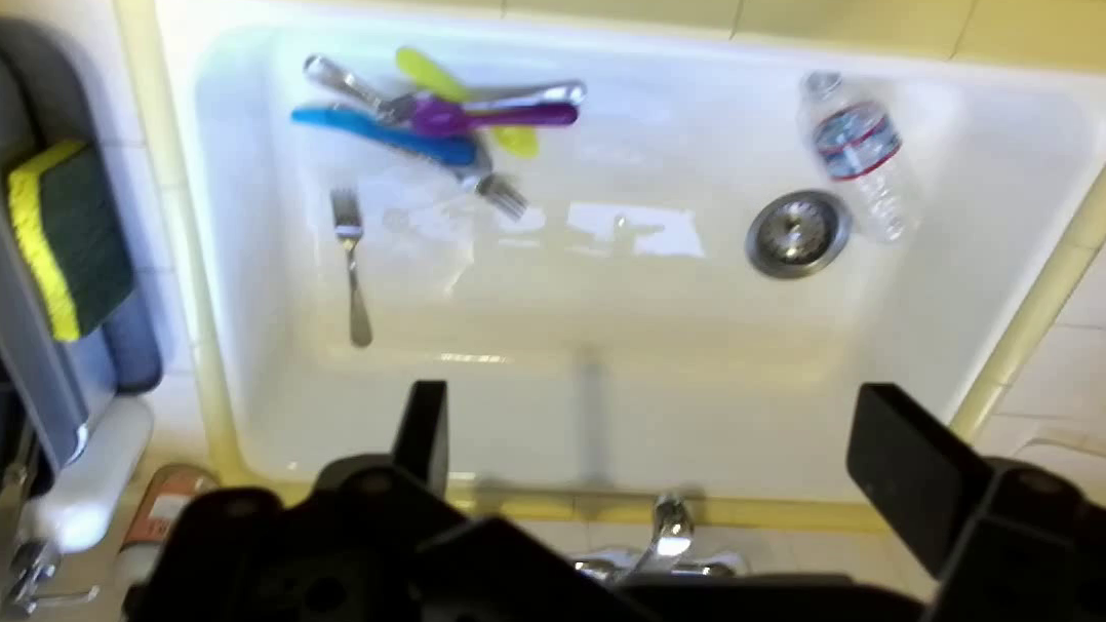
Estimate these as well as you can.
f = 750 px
Operator: Give me the width of the drain near (795, 234), please. Answer in centimetres.
Robot: 11.1
Operator: dist the sink near (695, 436) to the drain near (795, 234)? Answer in centimetres.
Robot: 24.8
Operator: Camera distance of the lone fork near (351, 261)? Answer in centimetres.
Robot: 79.7
